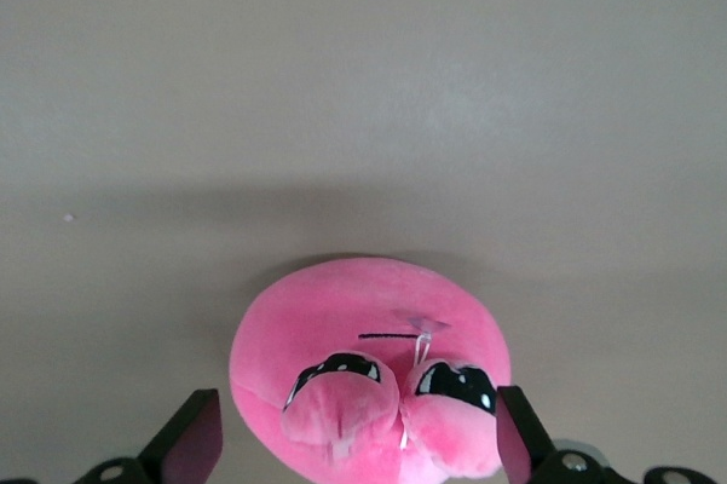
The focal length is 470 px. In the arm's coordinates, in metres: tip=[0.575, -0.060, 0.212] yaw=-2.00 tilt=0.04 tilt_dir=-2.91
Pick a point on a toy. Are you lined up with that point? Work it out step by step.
Toy: pixel (369, 399)
Going straight down, the gripper lands at: (365, 294)
Error right in the picture ≈ 0.003 m
Error up in the picture ≈ -0.027 m
Picture right, in the arm's axes = (cos(yaw), sin(yaw)) = (cos(-2.00), sin(-2.00)) = (-0.416, -0.909)
Picture up, in the arm's axes = (-sin(yaw), cos(yaw)) = (0.909, -0.416)
Move = error right · picture right + error up · picture up = 0.003 · (-0.416, -0.909) + (-0.027) · (0.909, -0.416) = (-0.026, 0.009) m
Target = tip + move = (0.575, -0.060) + (-0.026, 0.009) = (0.549, -0.051) m
Length of the move = √((-0.026)² + 0.009²) = 0.028 m
Lined up (within 0.02 m)? 0.028 ≥ 0.02, so no
